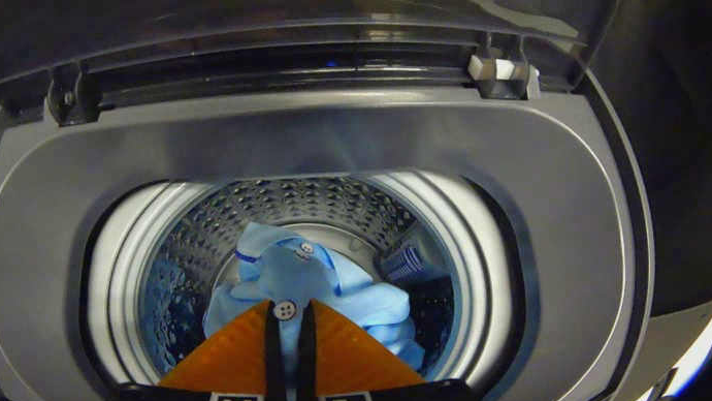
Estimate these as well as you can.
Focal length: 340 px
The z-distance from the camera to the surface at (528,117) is 16.3 centimetres.
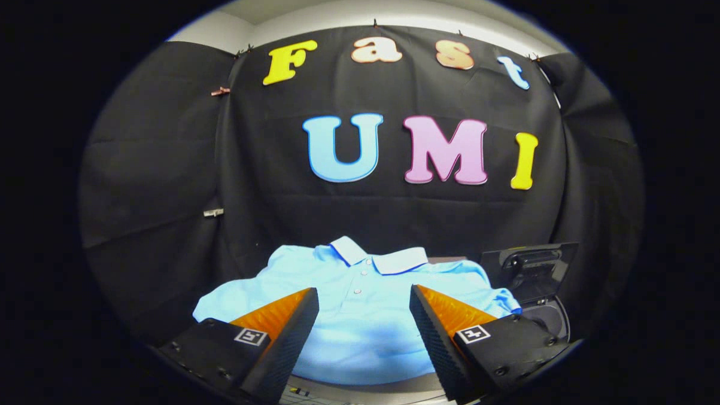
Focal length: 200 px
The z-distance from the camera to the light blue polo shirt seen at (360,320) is 18.5 centimetres.
